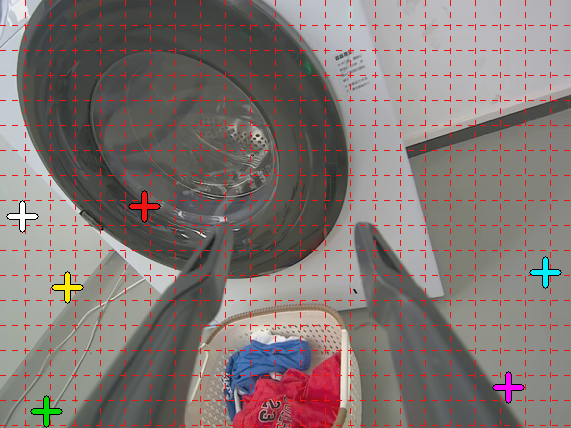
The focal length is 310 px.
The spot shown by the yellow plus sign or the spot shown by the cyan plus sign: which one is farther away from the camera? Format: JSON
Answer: {"value": "spot shown by the yellow plus sign"}
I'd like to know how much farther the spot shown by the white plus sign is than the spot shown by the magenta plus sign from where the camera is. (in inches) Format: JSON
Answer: {"value_in": 25.8}
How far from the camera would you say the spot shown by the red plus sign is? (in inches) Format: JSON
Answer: {"value_in": 22.6}
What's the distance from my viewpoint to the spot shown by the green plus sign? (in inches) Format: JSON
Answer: {"value_in": 36.2}
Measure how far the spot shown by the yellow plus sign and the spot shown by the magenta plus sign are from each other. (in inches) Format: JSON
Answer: {"value_in": 57.3}
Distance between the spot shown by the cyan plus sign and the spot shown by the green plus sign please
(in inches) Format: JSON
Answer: {"value_in": 54.3}
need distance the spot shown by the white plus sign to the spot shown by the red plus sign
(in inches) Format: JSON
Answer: {"value_in": 35.7}
